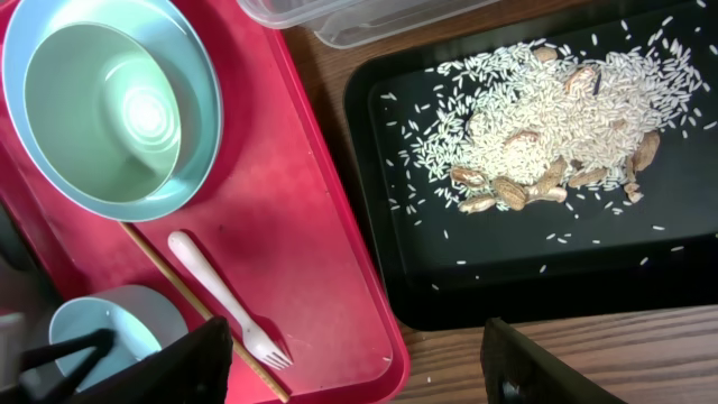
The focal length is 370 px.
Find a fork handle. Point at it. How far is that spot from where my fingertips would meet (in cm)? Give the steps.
Where the fingertips would meet: pixel (354, 334), depth ≈ 9.5 cm
Fork handle: pixel (185, 250), depth ≈ 31.0 cm
Forward = object depth − fingertip depth = 31.0 − 9.5 = 21.5 cm
Right of the fingertips ≈ -14.5 cm
Down from the fingertips ≈ 0.8 cm
Total distance = √(forward² + right² + down²) = √(21.5² + (-14.5)² + 0.8²) = 25.9 cm
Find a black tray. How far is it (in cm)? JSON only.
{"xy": [595, 282], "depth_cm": 26.1}
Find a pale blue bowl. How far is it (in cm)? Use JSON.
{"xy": [150, 20], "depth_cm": 25.5}
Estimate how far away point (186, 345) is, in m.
0.074
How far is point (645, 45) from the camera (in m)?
0.219
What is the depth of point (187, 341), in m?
0.076
